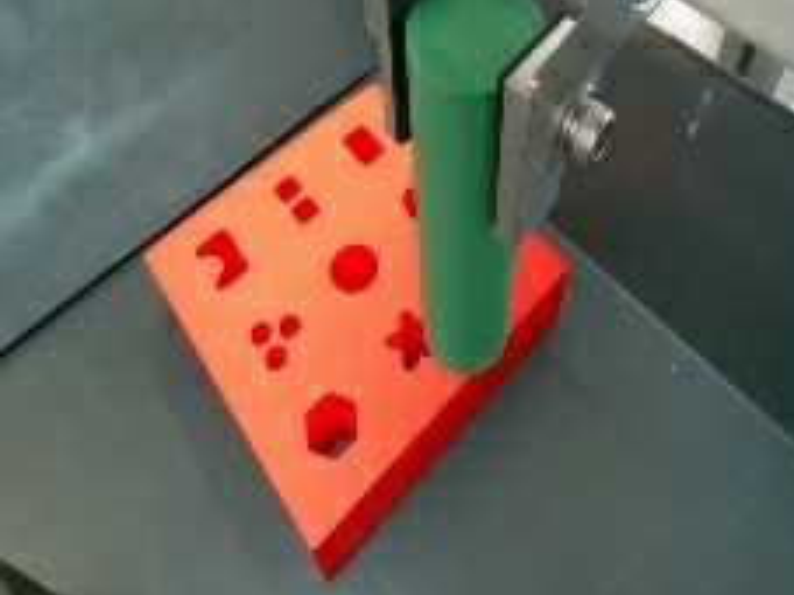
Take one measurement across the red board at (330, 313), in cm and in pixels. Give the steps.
Real size ≈ 23.4 cm
Opposite edges: (210, 203), (458, 430)
Apparent size = √((458 − 210)² + (430 − 203)²) = 336 px
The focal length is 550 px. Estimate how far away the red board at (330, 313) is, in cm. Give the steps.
Distance = focal length × real size / apparent size = 550 × 23.4 / 336 = 38.3 cm
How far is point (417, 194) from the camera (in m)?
0.15
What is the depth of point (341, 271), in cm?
41.0
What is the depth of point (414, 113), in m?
0.13
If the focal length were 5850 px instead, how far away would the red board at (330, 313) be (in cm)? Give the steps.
Distance = focal length × real size / apparent size = 5850 × 23.4 / 336 = 407.4 cm
